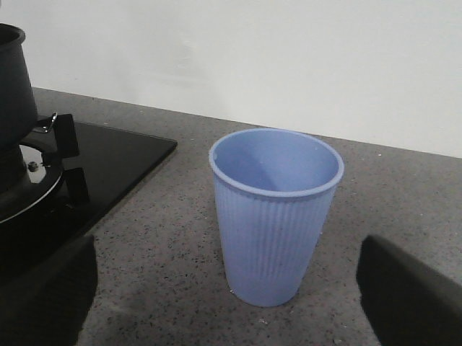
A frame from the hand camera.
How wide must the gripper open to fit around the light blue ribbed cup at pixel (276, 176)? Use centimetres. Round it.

roughly 7 centimetres

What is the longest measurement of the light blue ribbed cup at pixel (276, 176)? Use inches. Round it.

Estimated 5 inches.

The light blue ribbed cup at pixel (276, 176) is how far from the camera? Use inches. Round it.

The light blue ribbed cup at pixel (276, 176) sits about 10 inches away.

